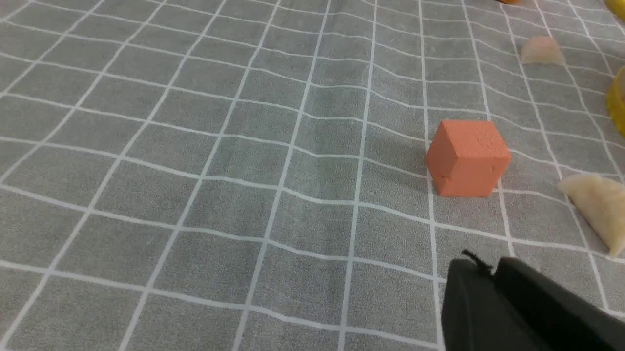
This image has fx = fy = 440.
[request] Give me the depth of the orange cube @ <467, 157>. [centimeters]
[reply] 26 cm
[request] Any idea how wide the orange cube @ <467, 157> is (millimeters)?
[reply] 54 mm
